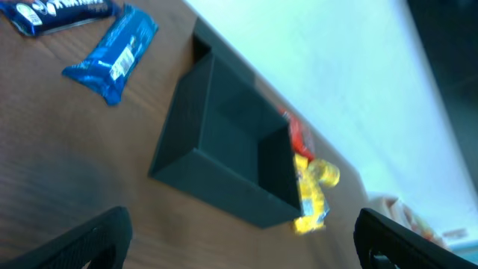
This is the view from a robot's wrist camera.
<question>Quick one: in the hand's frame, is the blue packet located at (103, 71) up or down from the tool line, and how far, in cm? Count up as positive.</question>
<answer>2.3</answer>
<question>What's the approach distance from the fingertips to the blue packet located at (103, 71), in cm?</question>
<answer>17.1</answer>
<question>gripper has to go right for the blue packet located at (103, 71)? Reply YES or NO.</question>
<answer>NO</answer>
